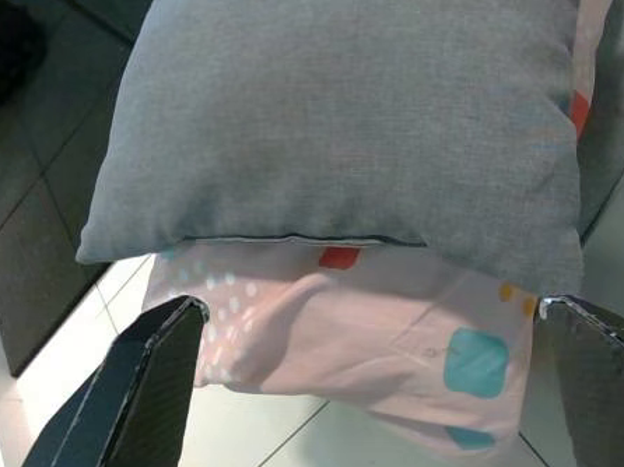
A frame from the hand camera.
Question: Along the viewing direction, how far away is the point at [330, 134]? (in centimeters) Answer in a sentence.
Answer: From the viewpoint of this photo, the point at [330, 134] is 34.5 centimeters away.

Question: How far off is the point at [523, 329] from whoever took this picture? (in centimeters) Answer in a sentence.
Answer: Measured from the camera, the point at [523, 329] is 41.3 centimeters away.

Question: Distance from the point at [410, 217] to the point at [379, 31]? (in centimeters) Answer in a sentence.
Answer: The actual distance between the point at [379, 31] and the point at [410, 217] is close to 11.9 centimeters.

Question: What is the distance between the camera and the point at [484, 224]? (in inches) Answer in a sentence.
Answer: The distance between the lens and the point at [484, 224] is 11.4 inches.

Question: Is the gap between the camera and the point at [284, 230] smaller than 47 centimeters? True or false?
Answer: True

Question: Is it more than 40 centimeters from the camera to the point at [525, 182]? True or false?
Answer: False

